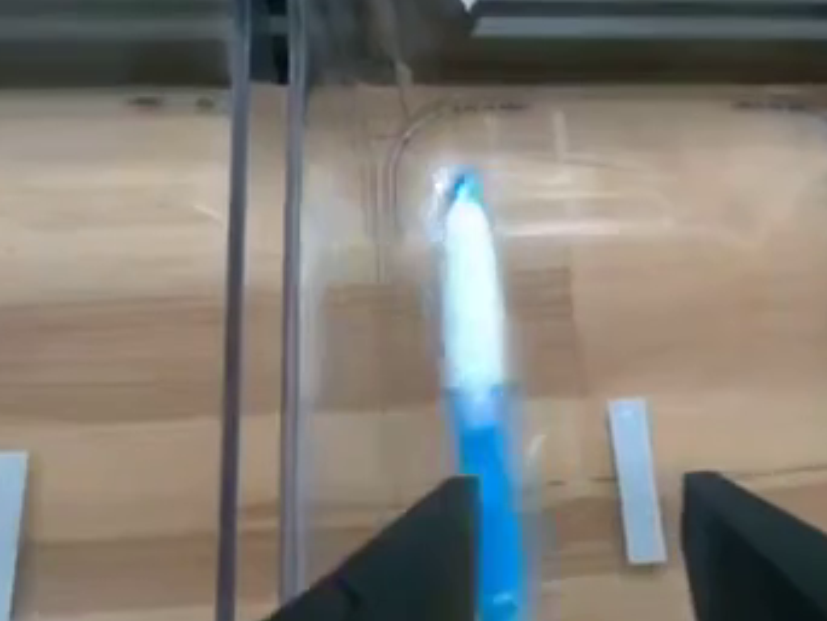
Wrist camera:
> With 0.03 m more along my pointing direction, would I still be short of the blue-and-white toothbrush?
Yes.
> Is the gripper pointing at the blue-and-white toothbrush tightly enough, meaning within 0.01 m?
No.
